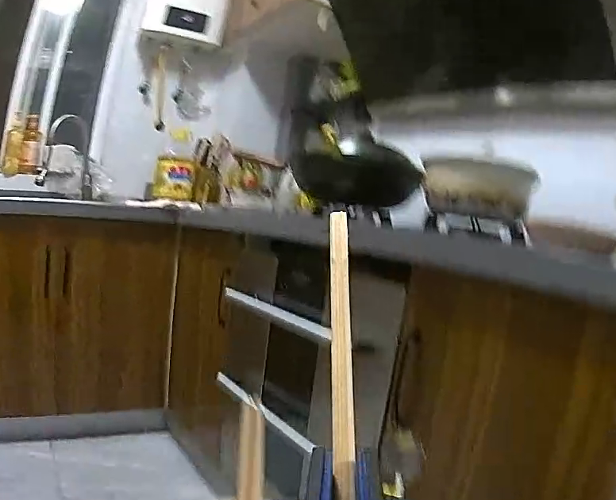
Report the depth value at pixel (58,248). Somewhere near 137.8 cm.
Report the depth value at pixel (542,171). Somewhere near 113.9 cm.
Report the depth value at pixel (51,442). Somewhere near 139.3 cm.
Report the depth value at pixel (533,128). Somewhere near 116.7 cm.
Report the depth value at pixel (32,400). Somewhere near 135.6 cm.
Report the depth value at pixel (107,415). Somewhere near 150.2 cm.
